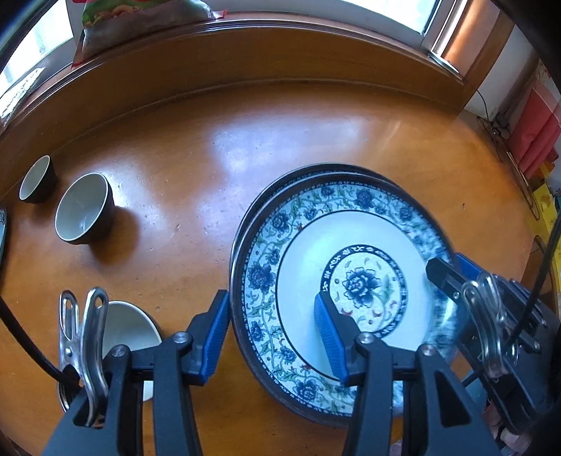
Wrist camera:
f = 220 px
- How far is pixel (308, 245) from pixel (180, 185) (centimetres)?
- 10.6 cm.
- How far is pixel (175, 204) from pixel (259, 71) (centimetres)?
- 18.7 cm.
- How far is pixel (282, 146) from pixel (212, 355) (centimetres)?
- 16.7 cm.
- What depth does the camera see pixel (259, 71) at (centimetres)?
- 21.1 cm.
